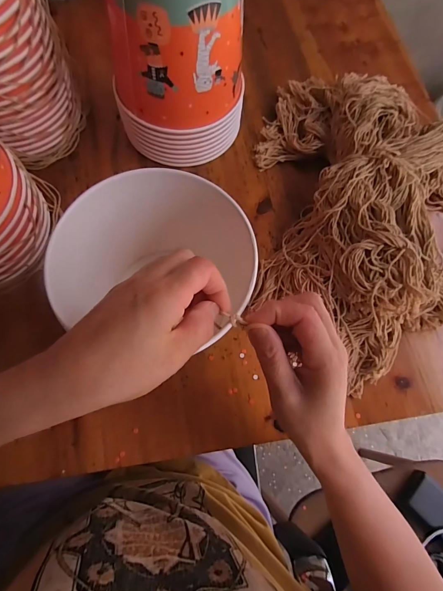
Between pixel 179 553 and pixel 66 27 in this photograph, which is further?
pixel 66 27

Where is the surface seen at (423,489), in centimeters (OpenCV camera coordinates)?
(35.5, 34.2, 58.1)

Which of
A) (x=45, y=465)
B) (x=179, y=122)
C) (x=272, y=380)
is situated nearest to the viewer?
(x=272, y=380)

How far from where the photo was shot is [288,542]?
1.436 feet

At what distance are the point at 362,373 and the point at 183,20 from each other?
1.265 feet

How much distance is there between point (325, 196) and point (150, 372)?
11.74 inches

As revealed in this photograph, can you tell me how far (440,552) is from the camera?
557mm

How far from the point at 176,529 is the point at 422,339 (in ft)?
1.071

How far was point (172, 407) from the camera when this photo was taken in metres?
0.345

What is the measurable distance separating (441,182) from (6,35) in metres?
0.519

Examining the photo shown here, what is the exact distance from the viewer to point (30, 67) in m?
0.342

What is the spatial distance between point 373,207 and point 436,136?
0.125 metres

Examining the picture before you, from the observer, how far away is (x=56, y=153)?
16.86 inches

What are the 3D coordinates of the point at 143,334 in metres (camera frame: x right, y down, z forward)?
(-0.045, 0.022, 0.180)

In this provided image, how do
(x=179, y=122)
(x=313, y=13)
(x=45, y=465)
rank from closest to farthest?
(x=45, y=465)
(x=179, y=122)
(x=313, y=13)

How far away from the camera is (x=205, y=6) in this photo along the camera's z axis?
0.283m

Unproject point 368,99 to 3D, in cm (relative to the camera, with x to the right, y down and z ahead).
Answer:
(18.3, -24.4, 40.4)

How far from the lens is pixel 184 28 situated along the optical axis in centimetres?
29.1

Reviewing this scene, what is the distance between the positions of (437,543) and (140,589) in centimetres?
58.2

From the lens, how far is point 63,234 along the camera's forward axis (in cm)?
25.1

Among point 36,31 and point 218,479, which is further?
point 218,479

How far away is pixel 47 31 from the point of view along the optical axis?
350 millimetres

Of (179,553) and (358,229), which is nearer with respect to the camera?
(179,553)
